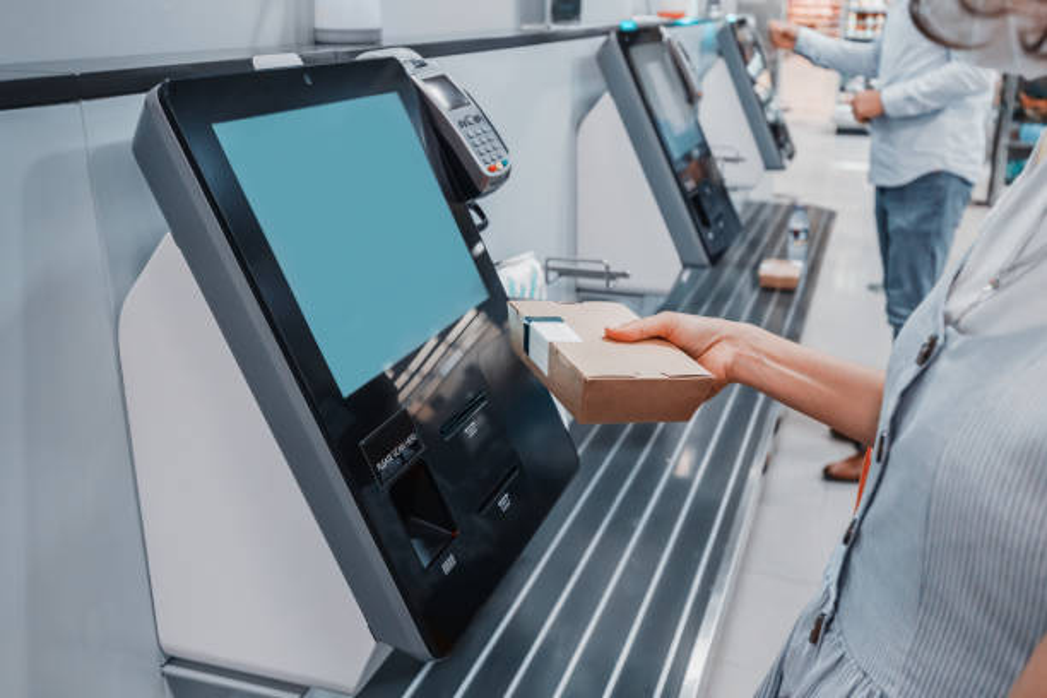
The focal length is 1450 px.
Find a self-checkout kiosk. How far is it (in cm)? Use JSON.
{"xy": [325, 377], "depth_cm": 119.5}
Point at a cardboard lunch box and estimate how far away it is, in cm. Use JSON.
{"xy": [606, 365], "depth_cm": 130.7}
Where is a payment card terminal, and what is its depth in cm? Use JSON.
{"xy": [457, 125], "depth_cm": 147.4}
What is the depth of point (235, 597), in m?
1.285
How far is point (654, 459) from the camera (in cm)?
189.3
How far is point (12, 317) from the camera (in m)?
1.178
